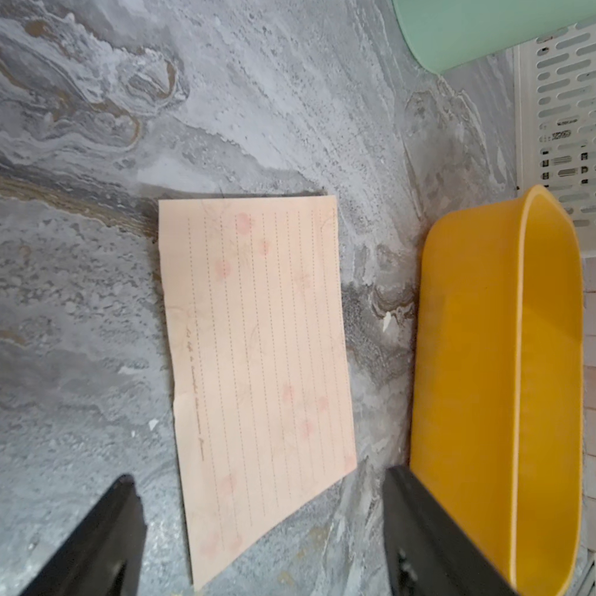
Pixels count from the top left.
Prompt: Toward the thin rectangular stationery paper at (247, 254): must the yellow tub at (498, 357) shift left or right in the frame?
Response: left

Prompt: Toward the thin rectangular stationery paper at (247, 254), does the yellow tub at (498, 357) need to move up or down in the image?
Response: up

